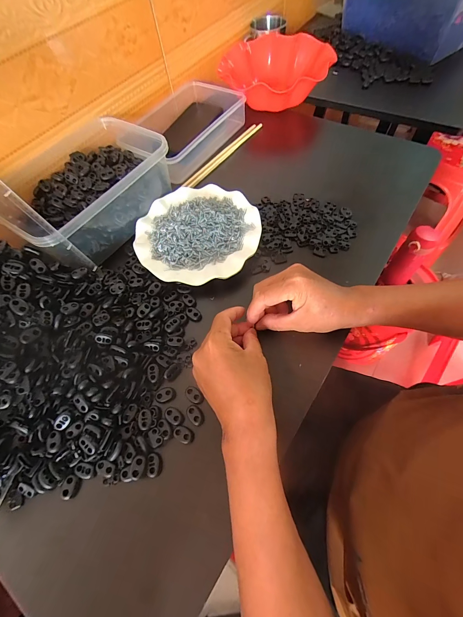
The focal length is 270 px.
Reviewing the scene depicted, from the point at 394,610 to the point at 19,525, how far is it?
0.326 meters

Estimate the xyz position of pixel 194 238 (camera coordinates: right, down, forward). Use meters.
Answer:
(-0.054, -0.101, 0.394)

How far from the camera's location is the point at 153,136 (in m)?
0.422

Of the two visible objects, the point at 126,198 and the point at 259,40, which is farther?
the point at 259,40

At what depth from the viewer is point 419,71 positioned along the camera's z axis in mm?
583

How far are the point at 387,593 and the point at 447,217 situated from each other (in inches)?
48.32

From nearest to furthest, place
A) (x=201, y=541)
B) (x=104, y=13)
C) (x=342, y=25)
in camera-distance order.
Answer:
(x=201, y=541)
(x=104, y=13)
(x=342, y=25)

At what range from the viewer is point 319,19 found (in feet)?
2.568

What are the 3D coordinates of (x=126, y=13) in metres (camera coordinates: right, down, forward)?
(-0.165, -0.465, 0.431)

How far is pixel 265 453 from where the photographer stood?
0.227 metres

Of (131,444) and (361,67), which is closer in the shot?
(131,444)

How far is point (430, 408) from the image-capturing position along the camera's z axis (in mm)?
305

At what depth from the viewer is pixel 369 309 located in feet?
0.968

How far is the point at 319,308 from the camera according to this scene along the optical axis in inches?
11.42

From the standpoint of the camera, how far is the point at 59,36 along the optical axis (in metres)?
0.376

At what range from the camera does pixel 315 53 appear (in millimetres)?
571

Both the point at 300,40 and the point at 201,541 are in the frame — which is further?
the point at 300,40

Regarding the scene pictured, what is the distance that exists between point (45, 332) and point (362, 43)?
908mm

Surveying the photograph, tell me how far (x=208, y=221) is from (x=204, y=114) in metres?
0.343

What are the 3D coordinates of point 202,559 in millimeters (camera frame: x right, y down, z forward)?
(-26, 229, 249)

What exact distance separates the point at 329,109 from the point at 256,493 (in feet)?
2.338

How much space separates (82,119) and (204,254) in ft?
1.001

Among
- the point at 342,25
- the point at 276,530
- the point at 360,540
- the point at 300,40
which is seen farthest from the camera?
the point at 342,25
